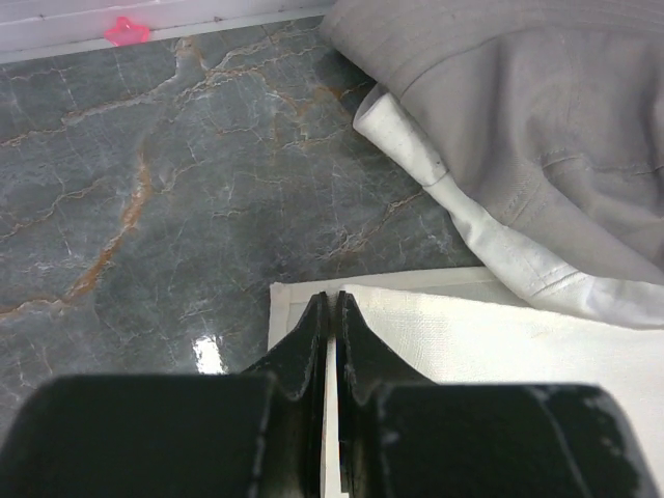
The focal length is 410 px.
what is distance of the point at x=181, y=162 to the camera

I'd say 0.197 m.

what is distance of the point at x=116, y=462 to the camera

I'd say 0.030 m.

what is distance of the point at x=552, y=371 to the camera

I'd say 0.216 m.

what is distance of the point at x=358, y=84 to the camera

I'd say 0.212 m.

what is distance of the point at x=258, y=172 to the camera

I'd say 0.204 m.

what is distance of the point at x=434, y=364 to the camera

I'd say 0.196 m.

